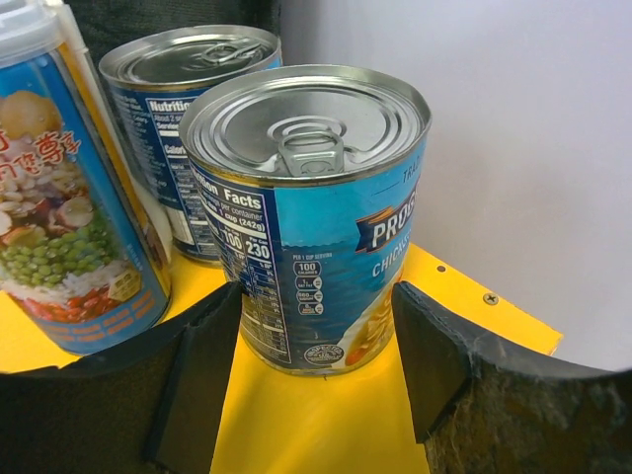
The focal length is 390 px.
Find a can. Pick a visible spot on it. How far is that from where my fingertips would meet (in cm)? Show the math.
Where the fingertips would meet: pixel (317, 289), depth ≈ 14.9 cm
Can: pixel (306, 153), depth ≈ 11.2 cm
Ahead = object depth − fingertip depth = 11.2 − 14.9 = -3.7 cm
Right of the fingertips ≈ -0.3 cm
Down from the fingertips ≈ -4.4 cm
Distance = √(ahead² + right² + down²) = √((-3.7)² + (-0.3)² + (-4.4)²) = 5.8 cm
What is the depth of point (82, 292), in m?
0.163
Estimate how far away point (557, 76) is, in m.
0.291
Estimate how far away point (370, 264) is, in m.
0.130
